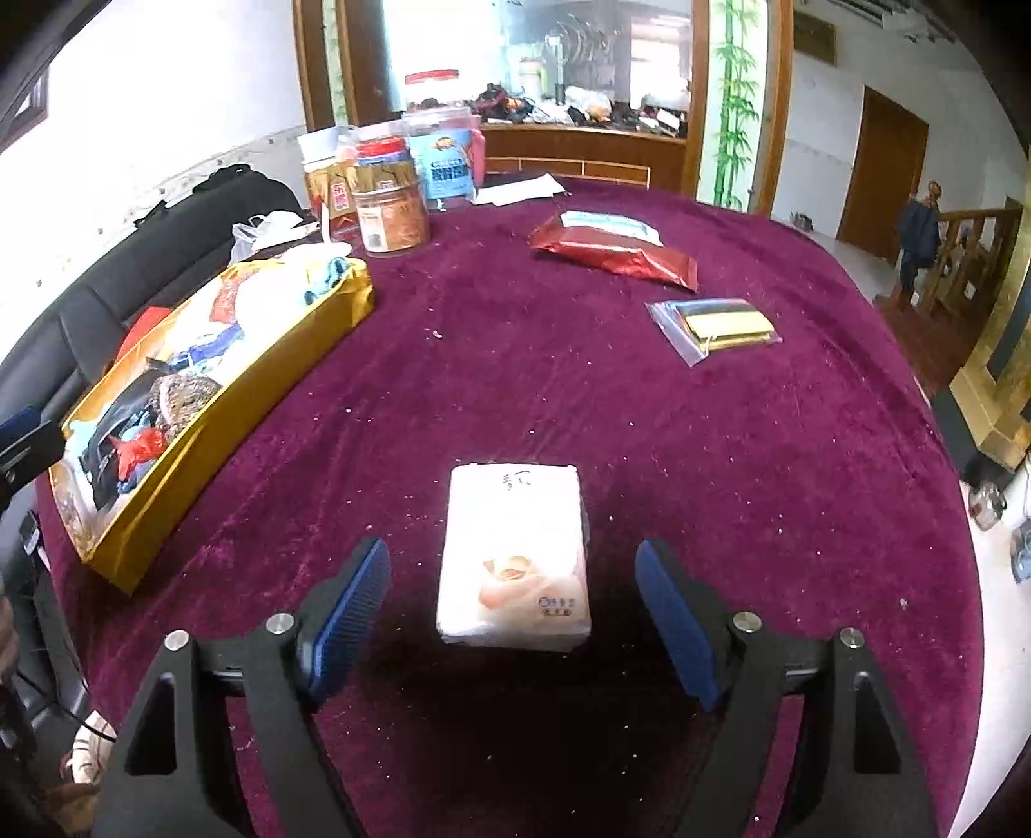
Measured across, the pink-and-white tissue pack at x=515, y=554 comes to 0.054 metres.
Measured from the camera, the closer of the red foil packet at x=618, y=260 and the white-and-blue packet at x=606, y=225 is the red foil packet.
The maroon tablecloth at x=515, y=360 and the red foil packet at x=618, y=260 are 0.177 metres apart.
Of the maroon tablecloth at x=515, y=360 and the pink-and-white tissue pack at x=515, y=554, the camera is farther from the maroon tablecloth.
